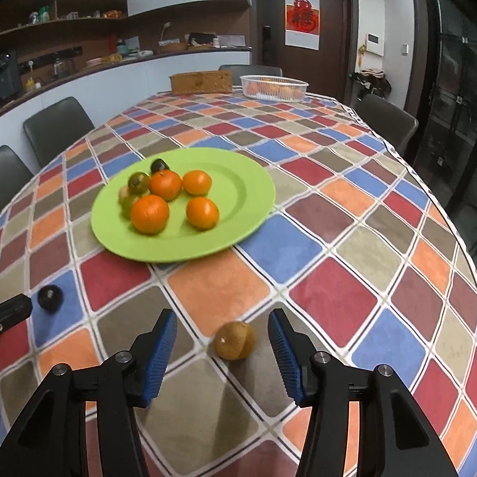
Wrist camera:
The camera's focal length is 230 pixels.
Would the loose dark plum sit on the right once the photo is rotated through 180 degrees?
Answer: yes
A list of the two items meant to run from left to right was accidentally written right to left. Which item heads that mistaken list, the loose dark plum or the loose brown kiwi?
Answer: the loose brown kiwi
